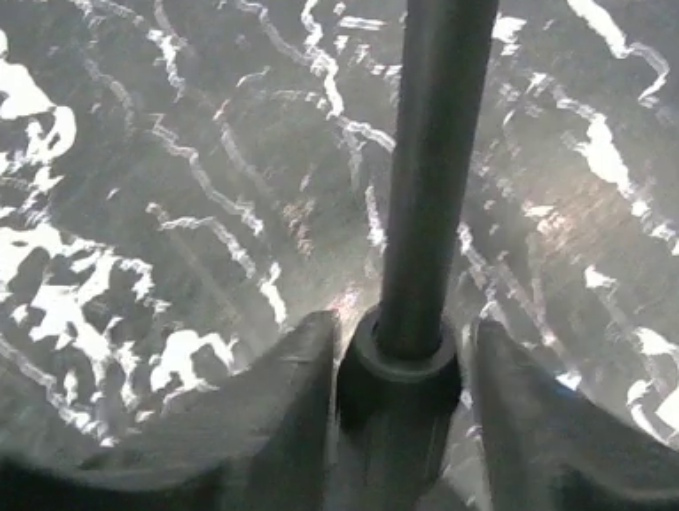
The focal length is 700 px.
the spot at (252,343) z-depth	28.4 centimetres
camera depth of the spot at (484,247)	28.0 centimetres
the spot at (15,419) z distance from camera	28.8 centimetres
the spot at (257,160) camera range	29.7 centimetres
